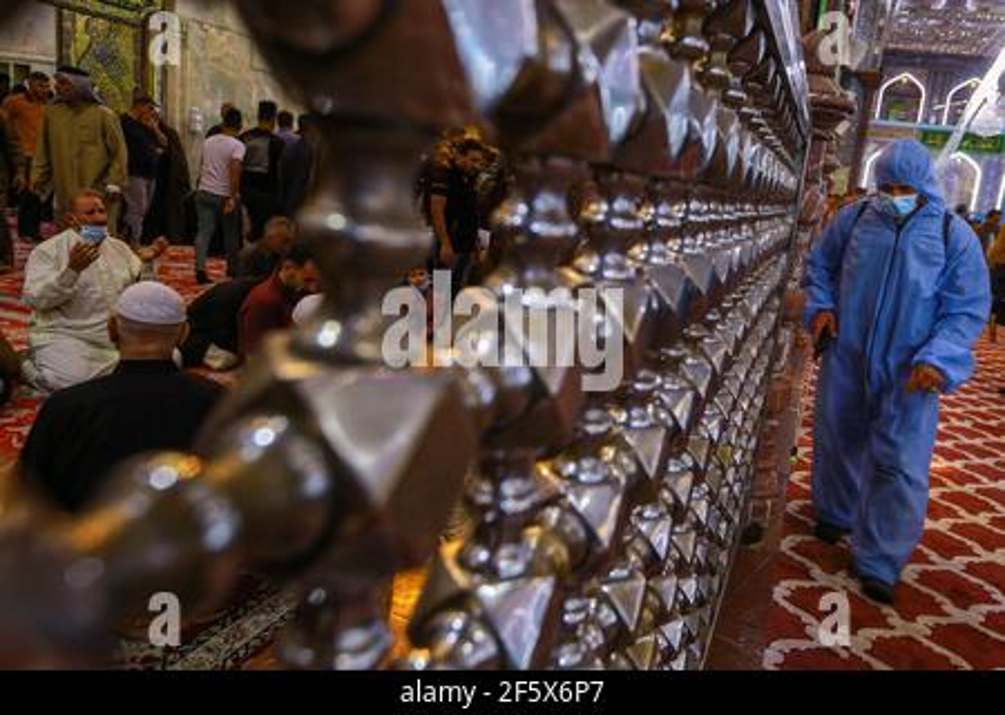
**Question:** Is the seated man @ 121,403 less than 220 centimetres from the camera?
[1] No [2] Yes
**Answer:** 1

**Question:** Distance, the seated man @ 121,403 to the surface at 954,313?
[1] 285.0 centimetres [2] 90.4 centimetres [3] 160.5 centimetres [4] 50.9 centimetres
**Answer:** 1

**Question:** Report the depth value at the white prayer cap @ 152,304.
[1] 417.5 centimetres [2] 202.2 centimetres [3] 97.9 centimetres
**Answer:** 1

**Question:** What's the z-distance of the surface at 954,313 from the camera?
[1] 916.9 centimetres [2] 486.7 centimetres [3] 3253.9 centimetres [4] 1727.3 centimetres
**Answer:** 2

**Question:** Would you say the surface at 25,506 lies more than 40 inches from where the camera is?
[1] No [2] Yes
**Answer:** 2

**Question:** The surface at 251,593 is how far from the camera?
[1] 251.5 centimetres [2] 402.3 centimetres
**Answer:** 2

